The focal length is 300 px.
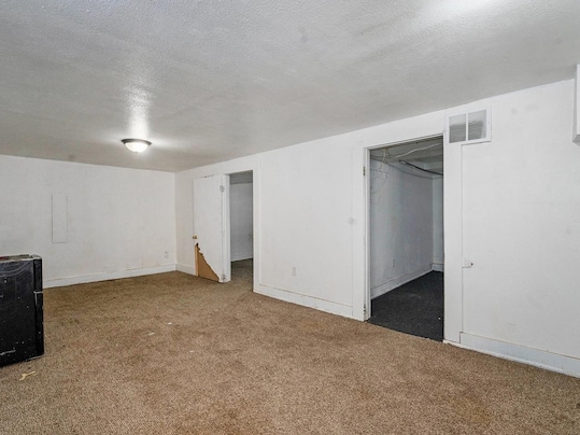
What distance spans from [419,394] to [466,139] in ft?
7.50

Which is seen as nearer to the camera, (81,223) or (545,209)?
(545,209)

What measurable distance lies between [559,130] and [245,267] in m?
6.29

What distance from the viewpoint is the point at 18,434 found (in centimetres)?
178

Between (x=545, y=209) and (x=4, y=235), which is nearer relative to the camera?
(x=545, y=209)

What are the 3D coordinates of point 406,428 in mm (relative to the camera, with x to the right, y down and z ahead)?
(697, 1262, 1782)

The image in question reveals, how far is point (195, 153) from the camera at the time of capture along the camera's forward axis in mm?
5045

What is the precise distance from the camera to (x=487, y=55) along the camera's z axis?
1.99 meters

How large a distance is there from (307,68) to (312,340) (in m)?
2.51

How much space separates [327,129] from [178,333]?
291 cm

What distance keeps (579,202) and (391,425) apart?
2211 millimetres

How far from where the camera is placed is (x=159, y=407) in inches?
79.5

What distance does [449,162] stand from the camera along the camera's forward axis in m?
2.98

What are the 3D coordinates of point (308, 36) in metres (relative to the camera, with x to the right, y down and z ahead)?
(0.11, -1.05, 1.76)

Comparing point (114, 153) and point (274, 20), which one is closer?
point (274, 20)

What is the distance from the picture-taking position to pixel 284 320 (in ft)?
12.1

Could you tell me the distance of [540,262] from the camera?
248 centimetres

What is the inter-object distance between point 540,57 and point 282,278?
3.79 meters

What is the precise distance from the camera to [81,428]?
1.84m

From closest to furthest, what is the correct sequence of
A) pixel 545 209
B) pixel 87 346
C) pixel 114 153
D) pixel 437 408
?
pixel 437 408, pixel 545 209, pixel 87 346, pixel 114 153

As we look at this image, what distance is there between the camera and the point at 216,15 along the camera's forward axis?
5.18 ft

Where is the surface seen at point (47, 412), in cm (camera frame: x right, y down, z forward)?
(-158, 127, 198)

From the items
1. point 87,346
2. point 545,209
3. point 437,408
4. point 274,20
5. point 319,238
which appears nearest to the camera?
point 274,20
